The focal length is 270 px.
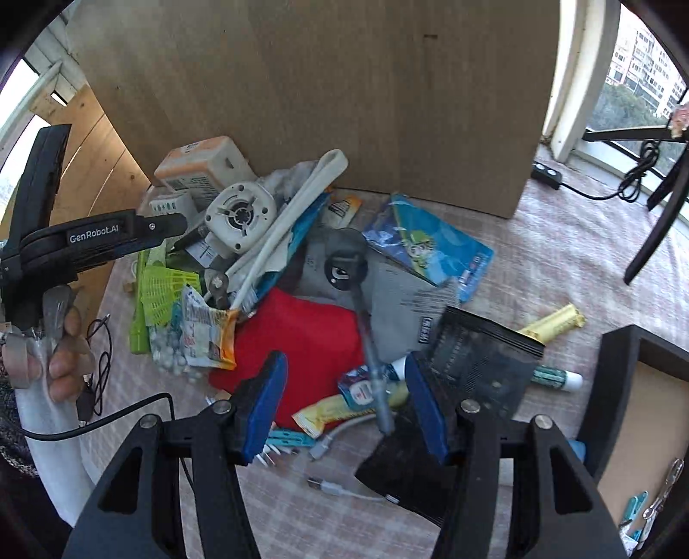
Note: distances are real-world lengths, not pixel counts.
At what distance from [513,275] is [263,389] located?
202 mm

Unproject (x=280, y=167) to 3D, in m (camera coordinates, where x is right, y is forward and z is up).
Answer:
(-0.065, 0.248, 0.122)

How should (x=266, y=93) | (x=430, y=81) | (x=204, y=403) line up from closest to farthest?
(x=430, y=81) < (x=266, y=93) < (x=204, y=403)

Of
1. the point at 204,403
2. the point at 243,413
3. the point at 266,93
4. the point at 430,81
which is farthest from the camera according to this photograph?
the point at 204,403

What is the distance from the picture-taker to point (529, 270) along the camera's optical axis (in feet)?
0.61

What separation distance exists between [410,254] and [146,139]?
1.260ft

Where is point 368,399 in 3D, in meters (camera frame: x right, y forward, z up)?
(0.016, 0.158, -0.071)

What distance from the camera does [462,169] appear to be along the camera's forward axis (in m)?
0.18

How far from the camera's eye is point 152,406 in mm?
234

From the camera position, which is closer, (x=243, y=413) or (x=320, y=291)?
(x=243, y=413)

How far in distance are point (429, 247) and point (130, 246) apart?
0.748ft

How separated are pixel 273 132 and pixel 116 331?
13.99 inches

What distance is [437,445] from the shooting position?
67 millimetres

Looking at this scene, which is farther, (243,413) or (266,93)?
(266,93)

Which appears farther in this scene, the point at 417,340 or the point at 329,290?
the point at 329,290

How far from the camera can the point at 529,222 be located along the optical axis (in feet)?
0.65

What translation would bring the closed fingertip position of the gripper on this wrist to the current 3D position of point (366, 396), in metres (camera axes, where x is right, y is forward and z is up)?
(0.013, 0.029, -0.032)

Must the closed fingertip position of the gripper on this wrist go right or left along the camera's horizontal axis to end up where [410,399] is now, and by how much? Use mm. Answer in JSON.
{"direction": "right", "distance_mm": 43}

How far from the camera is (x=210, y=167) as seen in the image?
208mm

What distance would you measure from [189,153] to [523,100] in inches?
11.81

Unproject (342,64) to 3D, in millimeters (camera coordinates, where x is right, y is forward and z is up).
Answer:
(-1, 136, 154)

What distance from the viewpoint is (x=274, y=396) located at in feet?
0.32

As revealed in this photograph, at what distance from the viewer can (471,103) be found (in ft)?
0.43

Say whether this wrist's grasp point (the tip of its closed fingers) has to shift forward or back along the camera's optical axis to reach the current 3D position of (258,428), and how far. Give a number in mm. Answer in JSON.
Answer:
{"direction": "back", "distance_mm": 54}

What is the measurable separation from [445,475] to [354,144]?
25.3 cm

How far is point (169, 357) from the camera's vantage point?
0.17 m

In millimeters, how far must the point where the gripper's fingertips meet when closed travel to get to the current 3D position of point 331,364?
46
